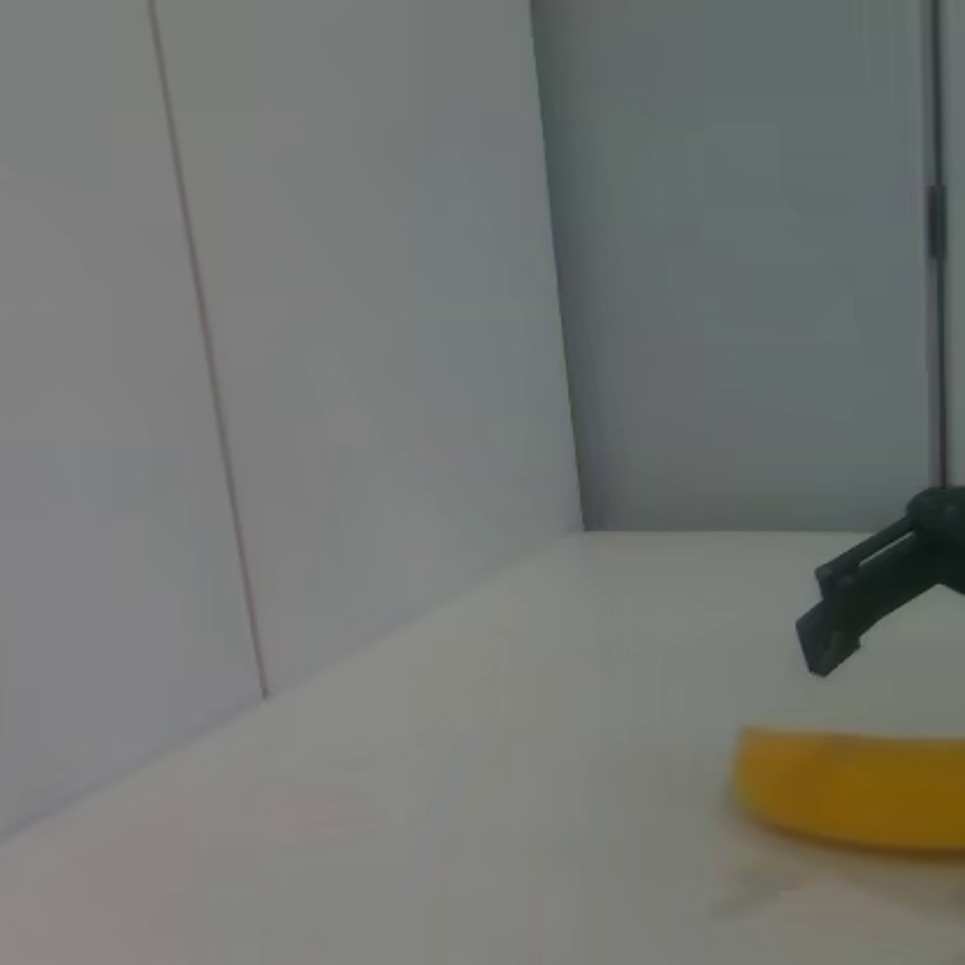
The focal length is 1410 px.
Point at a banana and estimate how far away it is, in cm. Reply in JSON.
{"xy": [929, 789], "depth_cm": 47.5}
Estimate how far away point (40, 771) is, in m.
0.61
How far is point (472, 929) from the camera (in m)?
0.47
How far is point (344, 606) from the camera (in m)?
0.78
